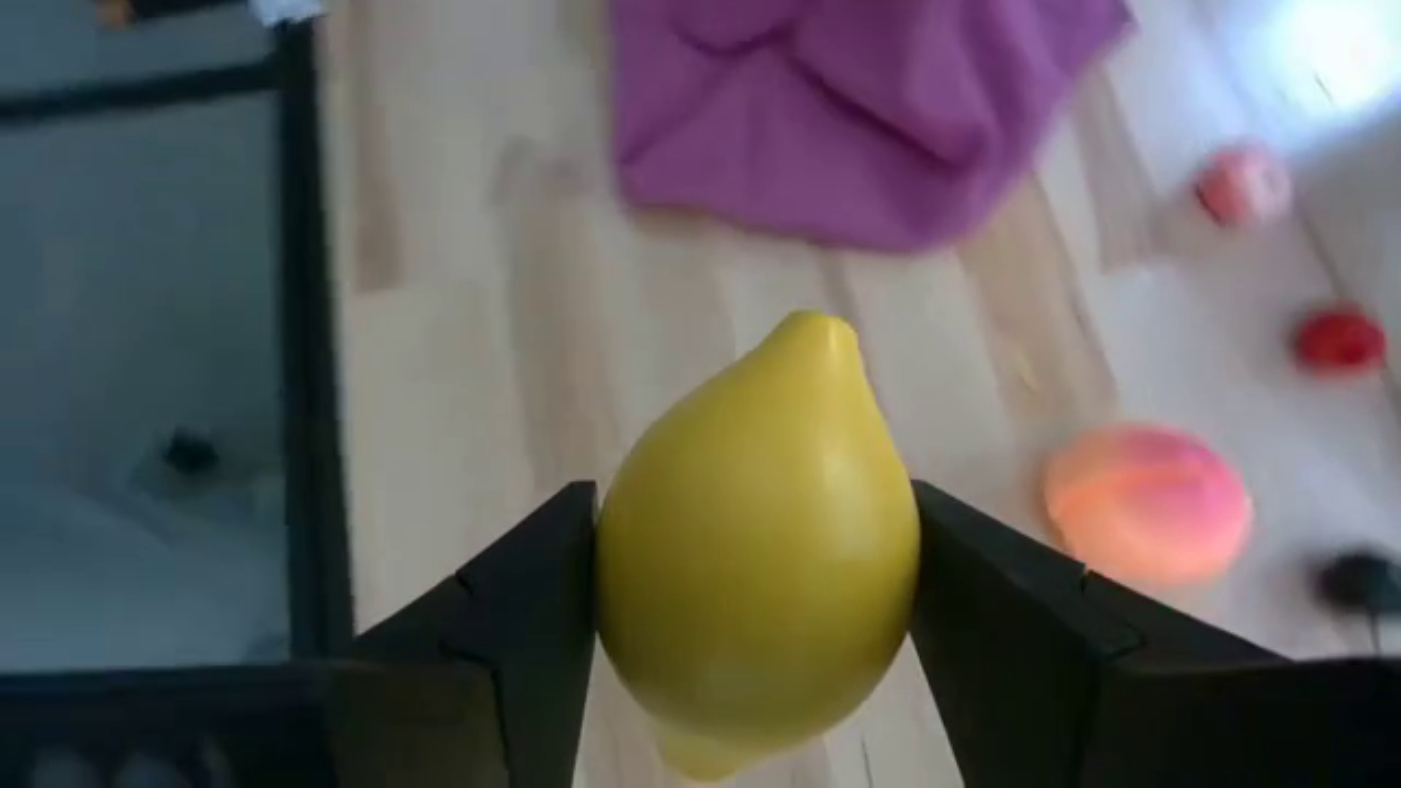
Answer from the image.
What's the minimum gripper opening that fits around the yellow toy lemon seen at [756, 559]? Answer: The yellow toy lemon seen at [756, 559] measures 4.4 cm across.
